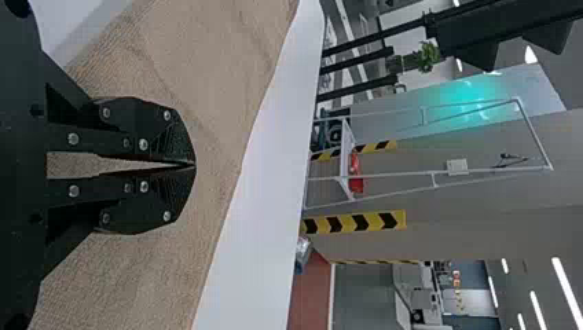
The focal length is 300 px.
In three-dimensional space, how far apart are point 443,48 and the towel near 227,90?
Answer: Approximately 1.875 m.
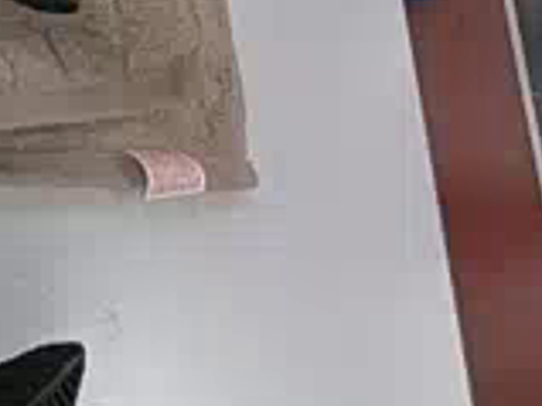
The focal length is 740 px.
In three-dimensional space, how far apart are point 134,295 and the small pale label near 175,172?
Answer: Approximately 0.050 m.
